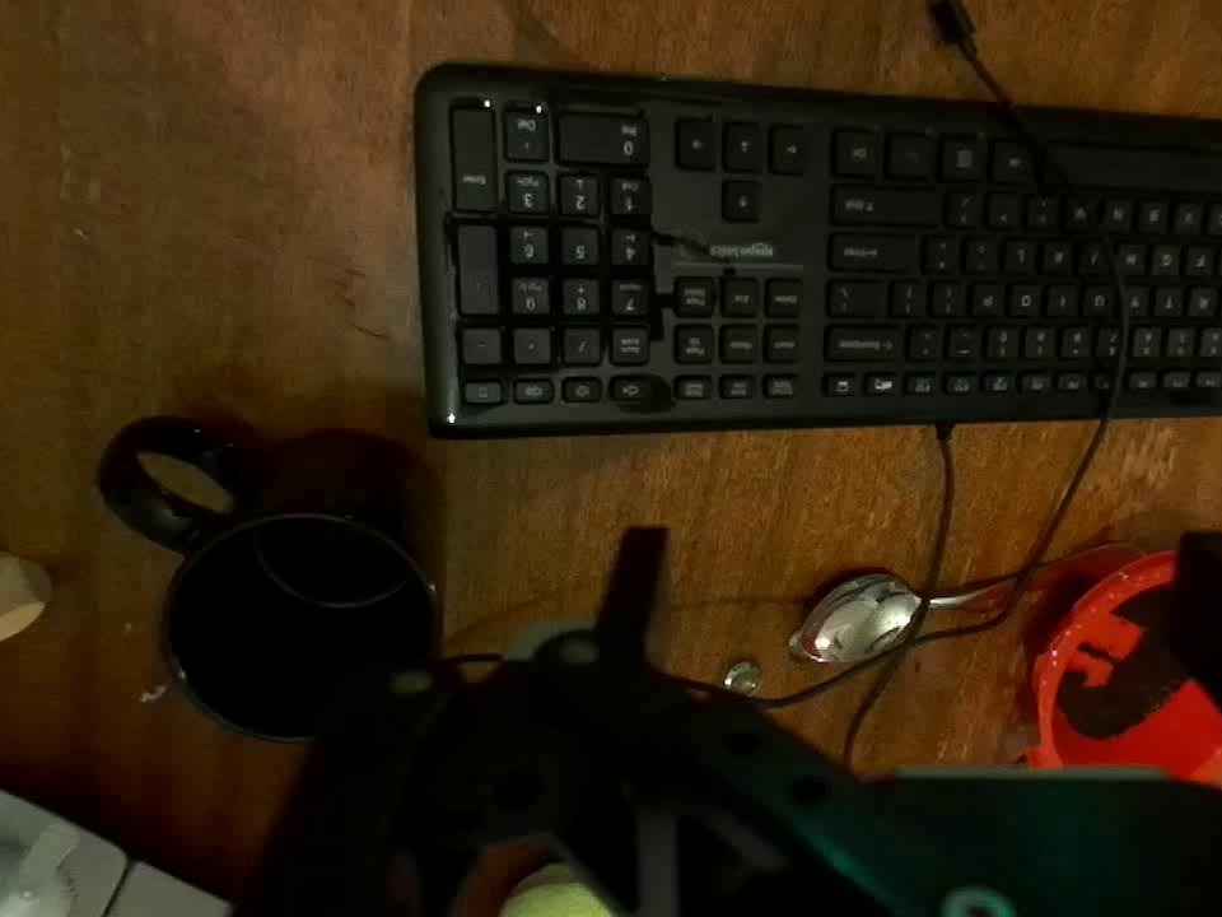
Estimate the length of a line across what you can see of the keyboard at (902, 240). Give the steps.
Real size ≈ 13.6 cm
Edges: (902, 98), (902, 423)
Apparent size = 423 - 98 = 325 px
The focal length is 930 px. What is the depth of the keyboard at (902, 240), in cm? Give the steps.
Depth = focal length · real size / apparent size = 930 · 13.6 / 325 = 38.9 cm
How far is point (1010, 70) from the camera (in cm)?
40.3
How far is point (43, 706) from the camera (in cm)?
37.7
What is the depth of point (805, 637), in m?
0.439
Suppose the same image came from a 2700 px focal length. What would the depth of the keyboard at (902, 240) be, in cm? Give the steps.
Depth = focal length · real size / apparent size = 2700 · 13.6 / 325 = 113.0 cm
